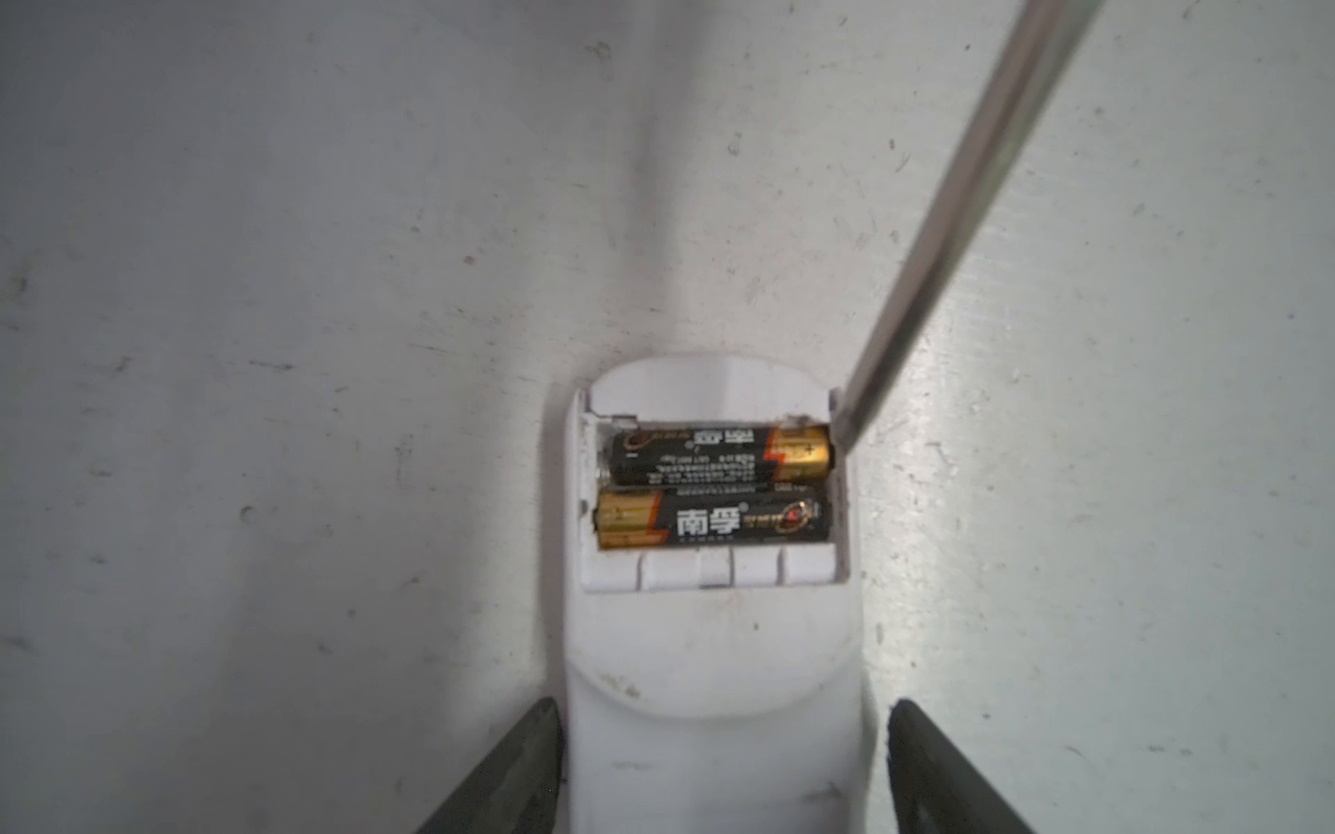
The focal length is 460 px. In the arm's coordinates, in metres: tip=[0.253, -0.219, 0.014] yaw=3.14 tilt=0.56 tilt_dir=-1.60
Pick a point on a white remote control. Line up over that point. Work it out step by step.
White remote control: pixel (711, 650)
Where the gripper would land: (717, 728)
Gap right in the image ≈ -0.001 m
Gap up in the image ≈ 0.018 m
Image right, in the arm's axes = (cos(yaw), sin(yaw)) = (cos(3.14), sin(3.14)) = (-1.000, 0.002)
Image up, in the arm's axes = (-sin(yaw), cos(yaw)) = (-0.002, -1.000)
Move = gap right · image right + gap up · image up = -0.001 · (-1.000, 0.002) + 0.018 · (-0.002, -1.000) = (0.001, -0.018) m
Target = tip + move = (0.253, -0.219) + (0.001, -0.018) = (0.254, -0.237) m
Length of the move = √(0.001² + (-0.018)²) = 0.018 m
Lined up to begin with (within 0.02 m)? 0.018 < 0.02, so yes
